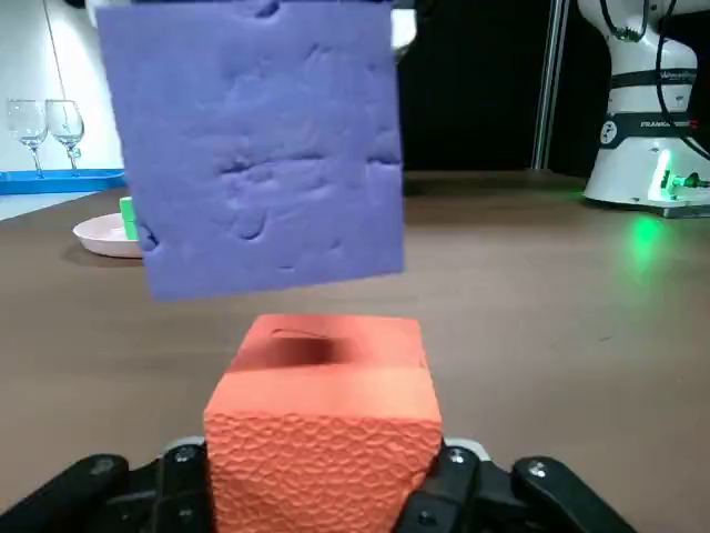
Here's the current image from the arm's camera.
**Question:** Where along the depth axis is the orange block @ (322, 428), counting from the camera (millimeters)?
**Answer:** roughly 105 millimeters

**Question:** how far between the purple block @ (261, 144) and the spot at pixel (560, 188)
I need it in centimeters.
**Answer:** roughly 100.6 centimeters

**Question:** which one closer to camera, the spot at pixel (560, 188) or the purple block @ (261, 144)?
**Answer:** the purple block @ (261, 144)

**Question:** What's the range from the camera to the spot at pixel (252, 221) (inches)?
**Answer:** roughly 3.5 inches

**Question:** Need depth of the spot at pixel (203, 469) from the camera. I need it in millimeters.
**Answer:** roughly 100 millimeters

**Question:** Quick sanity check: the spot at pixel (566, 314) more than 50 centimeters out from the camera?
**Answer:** no

